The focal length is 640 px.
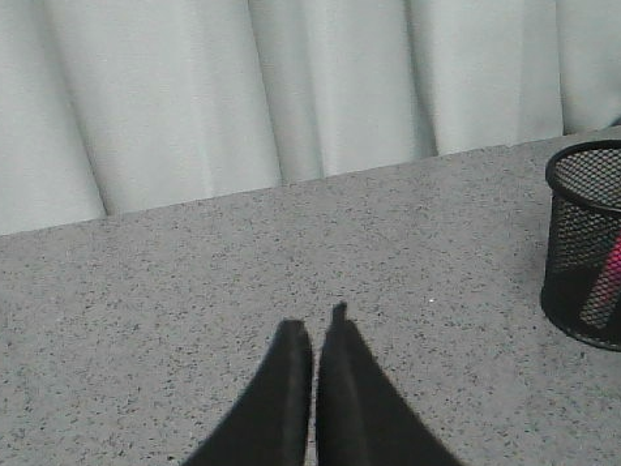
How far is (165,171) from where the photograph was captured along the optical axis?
58.2cm

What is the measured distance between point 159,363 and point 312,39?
289 mm

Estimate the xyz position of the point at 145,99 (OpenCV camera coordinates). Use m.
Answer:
(-0.142, -0.114, 0.548)

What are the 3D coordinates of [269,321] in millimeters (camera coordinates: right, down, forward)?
(-27, 59, 433)

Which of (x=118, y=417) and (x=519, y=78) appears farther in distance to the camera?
(x=519, y=78)

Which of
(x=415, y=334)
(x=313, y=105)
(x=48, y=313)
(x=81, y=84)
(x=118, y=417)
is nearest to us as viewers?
(x=118, y=417)

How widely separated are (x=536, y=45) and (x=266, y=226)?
295 mm

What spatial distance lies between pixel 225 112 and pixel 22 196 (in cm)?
18.3

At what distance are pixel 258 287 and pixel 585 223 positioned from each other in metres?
0.222

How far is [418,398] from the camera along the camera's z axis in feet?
1.204

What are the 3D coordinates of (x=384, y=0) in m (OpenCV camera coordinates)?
(0.063, -0.197, 0.533)

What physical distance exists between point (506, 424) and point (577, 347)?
0.243ft

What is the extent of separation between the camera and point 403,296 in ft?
1.448

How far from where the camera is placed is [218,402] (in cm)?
37.8

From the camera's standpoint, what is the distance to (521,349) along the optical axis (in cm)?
39.0

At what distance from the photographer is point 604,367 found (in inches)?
14.63

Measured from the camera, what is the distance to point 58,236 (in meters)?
0.546

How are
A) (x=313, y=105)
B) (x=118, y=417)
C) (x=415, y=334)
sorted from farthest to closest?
(x=313, y=105) → (x=415, y=334) → (x=118, y=417)

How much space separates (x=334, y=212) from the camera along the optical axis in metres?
0.543

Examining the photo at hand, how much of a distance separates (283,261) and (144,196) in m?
0.180

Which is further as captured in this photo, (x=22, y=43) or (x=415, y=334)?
(x=22, y=43)

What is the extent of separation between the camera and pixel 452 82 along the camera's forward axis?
1.914 ft

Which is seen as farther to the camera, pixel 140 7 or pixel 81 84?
pixel 81 84
